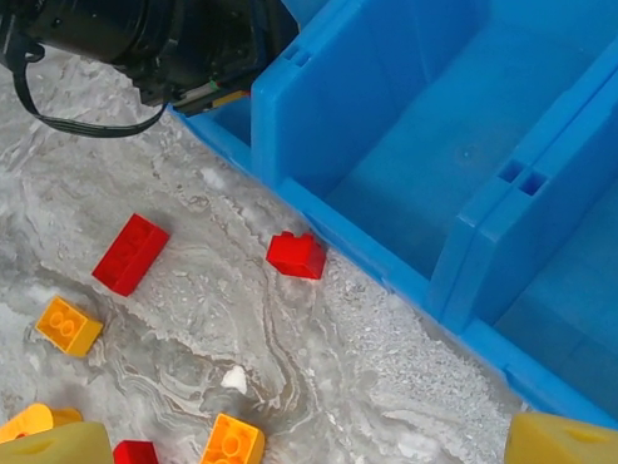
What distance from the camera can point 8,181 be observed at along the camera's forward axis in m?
0.538

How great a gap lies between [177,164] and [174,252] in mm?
91

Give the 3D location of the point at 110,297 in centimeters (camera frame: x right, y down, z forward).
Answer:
(-17.1, 5.7, 41.7)

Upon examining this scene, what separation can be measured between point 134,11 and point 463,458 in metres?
0.297

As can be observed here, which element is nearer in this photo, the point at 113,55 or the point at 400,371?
the point at 113,55

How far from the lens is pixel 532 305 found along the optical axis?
0.969 ft

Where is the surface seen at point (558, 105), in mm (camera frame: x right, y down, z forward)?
(113, -57, 226)

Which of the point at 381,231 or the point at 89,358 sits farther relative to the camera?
the point at 89,358

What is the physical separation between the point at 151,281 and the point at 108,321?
0.164 feet

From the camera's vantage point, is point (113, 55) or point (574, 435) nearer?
point (574, 435)

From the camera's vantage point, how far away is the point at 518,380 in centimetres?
24.3

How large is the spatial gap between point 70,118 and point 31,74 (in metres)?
0.127

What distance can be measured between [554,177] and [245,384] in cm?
23.8

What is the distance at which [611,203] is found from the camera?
1.001 feet

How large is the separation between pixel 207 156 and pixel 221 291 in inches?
5.30

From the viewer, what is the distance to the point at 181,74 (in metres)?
0.290

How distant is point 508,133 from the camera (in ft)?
1.143

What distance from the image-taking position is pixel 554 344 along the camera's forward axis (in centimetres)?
28.2

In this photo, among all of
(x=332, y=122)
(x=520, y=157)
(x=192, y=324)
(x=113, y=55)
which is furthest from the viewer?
(x=192, y=324)

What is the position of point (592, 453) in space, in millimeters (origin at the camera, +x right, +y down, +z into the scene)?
(42, 33, 71)

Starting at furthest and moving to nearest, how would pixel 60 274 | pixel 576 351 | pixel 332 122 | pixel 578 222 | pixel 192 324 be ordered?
pixel 60 274 → pixel 192 324 → pixel 332 122 → pixel 578 222 → pixel 576 351

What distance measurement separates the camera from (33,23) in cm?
21.0

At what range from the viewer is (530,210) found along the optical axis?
0.214 metres
